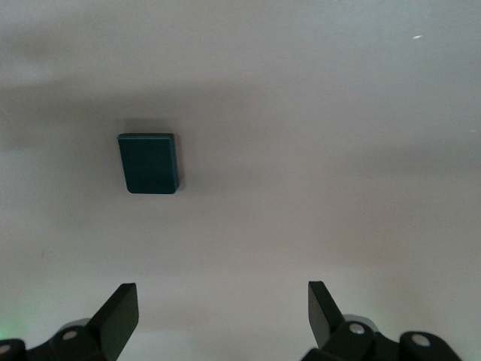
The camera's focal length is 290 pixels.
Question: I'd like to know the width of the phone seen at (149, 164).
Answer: 7 cm

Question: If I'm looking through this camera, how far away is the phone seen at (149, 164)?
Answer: 38 cm

